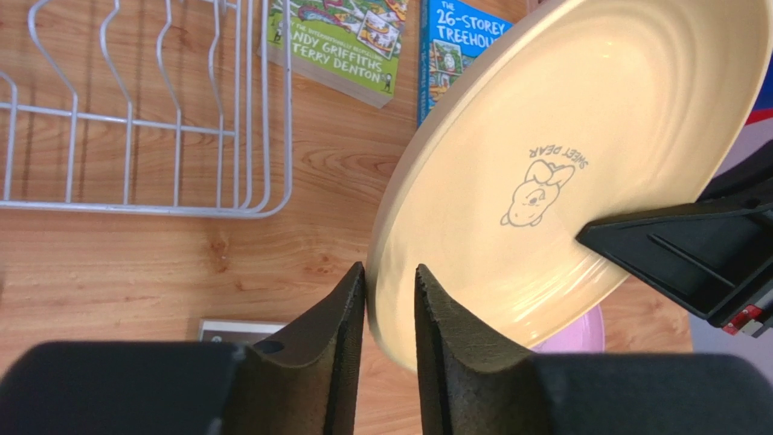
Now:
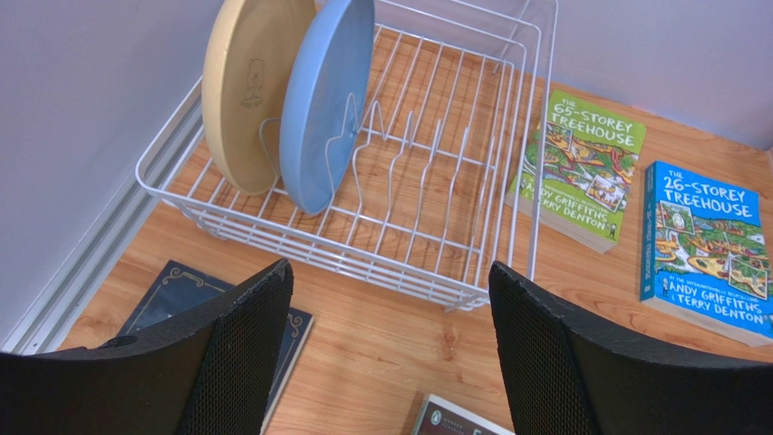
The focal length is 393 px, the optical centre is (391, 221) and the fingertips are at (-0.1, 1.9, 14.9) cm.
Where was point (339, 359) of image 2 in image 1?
[62, 318]
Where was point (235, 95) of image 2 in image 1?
out of view
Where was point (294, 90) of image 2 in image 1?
out of view
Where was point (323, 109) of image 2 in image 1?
out of view
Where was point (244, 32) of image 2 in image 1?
out of view
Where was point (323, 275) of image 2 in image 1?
out of view
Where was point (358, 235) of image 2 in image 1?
[37, 135]
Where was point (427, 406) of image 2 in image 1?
[203, 335]
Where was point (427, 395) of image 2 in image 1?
[201, 321]
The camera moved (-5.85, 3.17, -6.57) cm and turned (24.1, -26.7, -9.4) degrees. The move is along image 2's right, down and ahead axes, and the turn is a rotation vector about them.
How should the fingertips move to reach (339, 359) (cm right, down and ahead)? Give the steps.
Same point in image 1: (62, 318)
Lens distortion: small
Without the rotation = (62, 318) rotated by (-24.1, 26.7, 9.4) degrees = (250, 434)
Parallax in x = 250 − 339 = -89 px
Pixels from centre = 250 − 391 = -141 px
Depth = (focal length × move right − pixels from centre × move ahead) ÷ parallax = (393 × (-5.85) − (-141) × (-6.57)) ÷ (-89) = (-2299.05 − 926.37) ÷ (-89) = -3225.42 ÷ (-89) = 36.2 cm
Right of the camera = (x − centre x) × depth ÷ focal length = (339 − 391) × 36.2 ÷ 393 = -4.8 cm
Down from the camera = (y − centre y) × depth ÷ focal length = (359 − 221) × 36.2 ÷ 393 = 12.7 cm
From the fingertips = (right, down, depth) − fingertips = (-4.8, 12.7, 36.2) − (-0.1, 1.9, 14.9) = (-4.7, 10.8, 21.3) cm
If I closed now, would that point be between the fingertips? no
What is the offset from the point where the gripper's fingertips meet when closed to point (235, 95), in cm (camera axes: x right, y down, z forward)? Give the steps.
Same point in image 1: out of view, so can't triangulate
Depth ≈ 32.0 cm
Right of the camera ≈ -12.8 cm
Down from the camera ≈ -10.4 cm
From the fingertips = (right, down, depth) − fingertips = (-12.8, -10.4, 32.0) − (-0.1, 1.9, 14.9) = (-12.7, -12.3, 17.1) cm
If I closed now, would that point be between the fingertips? no
